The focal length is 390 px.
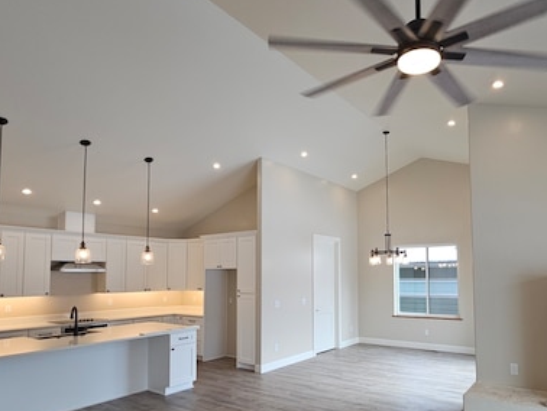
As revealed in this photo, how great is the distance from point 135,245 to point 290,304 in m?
3.26

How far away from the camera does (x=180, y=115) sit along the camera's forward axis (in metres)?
5.34

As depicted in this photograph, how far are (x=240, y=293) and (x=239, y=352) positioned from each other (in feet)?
3.44

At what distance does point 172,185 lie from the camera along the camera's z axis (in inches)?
284

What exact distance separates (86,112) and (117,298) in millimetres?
4315

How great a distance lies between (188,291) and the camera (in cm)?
851

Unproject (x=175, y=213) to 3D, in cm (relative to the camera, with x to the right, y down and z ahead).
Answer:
(-194, 22, 841)

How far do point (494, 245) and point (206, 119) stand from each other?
3.93m

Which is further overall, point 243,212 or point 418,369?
point 243,212

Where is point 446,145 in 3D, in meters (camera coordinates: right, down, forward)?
(3.08, -1.04, 6.83)

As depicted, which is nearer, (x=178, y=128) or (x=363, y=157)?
(x=178, y=128)

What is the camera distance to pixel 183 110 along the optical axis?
17.3 feet

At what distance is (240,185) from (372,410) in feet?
15.5

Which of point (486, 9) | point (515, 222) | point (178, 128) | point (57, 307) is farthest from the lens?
point (57, 307)

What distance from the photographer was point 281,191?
7.15m

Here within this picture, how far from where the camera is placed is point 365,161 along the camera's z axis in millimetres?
7749

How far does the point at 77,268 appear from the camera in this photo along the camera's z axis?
7031 mm

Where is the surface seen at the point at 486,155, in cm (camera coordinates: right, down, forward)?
(247, -57, 439)

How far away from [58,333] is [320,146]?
4986 mm

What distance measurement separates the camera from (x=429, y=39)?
182 cm

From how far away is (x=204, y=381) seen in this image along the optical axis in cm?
596

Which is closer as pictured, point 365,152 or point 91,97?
point 91,97

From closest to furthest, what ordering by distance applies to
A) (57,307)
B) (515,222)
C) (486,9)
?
(486,9), (515,222), (57,307)
